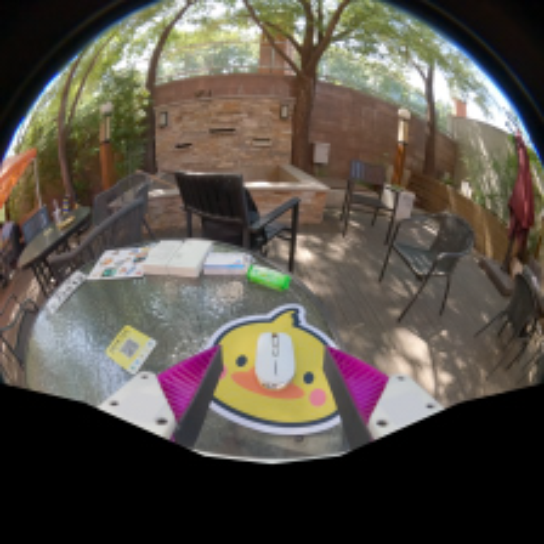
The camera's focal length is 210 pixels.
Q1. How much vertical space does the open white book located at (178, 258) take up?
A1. 30 mm

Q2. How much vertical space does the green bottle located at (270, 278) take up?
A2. 22 mm

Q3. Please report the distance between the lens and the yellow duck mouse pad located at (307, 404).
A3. 248 mm

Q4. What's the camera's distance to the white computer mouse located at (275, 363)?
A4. 278 mm

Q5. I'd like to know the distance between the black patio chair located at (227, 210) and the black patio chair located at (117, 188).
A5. 1639 mm

